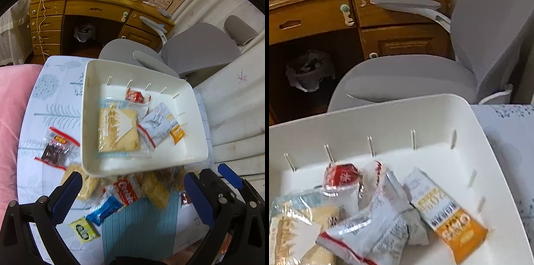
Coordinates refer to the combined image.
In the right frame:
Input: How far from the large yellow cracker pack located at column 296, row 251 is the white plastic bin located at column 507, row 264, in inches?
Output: Between the white plastic bin located at column 507, row 264 and the large yellow cracker pack located at column 296, row 251, the distance is 9.1 in.
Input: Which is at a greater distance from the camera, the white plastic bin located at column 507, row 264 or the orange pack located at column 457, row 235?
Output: Between the white plastic bin located at column 507, row 264 and the orange pack located at column 457, row 235, the greater distance from the camera belongs to the orange pack.
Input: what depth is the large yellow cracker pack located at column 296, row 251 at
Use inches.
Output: The estimated depth of the large yellow cracker pack located at column 296, row 251 from the camera is 10.6 in.
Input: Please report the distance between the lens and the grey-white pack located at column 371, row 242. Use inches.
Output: From the viewpoint of this photo, the grey-white pack located at column 371, row 242 is 10.1 in away.
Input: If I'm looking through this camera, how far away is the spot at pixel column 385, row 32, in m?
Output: Seen from the camera, the spot at pixel column 385, row 32 lies at a depth of 1.057 m.
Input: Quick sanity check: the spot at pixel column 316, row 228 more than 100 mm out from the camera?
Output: Yes
